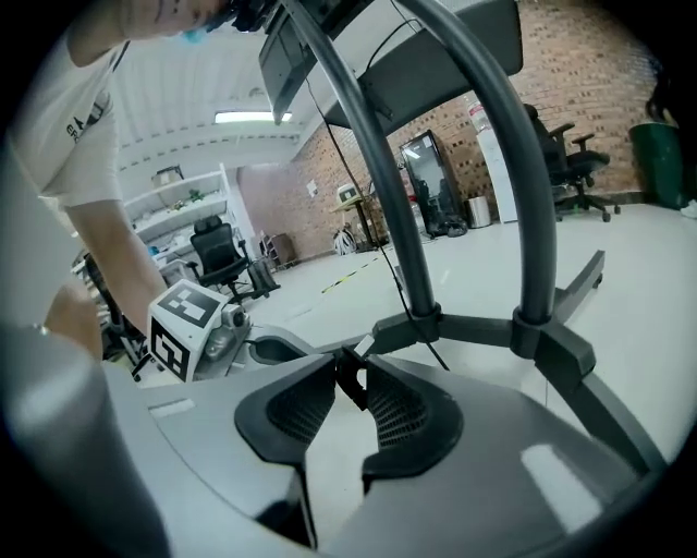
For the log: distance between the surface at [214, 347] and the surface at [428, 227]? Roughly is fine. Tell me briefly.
Approximately 1.9 m.
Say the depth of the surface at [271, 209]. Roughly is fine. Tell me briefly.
Roughly 4.8 m.
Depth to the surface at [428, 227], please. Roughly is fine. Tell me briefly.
Close to 1.6 m.
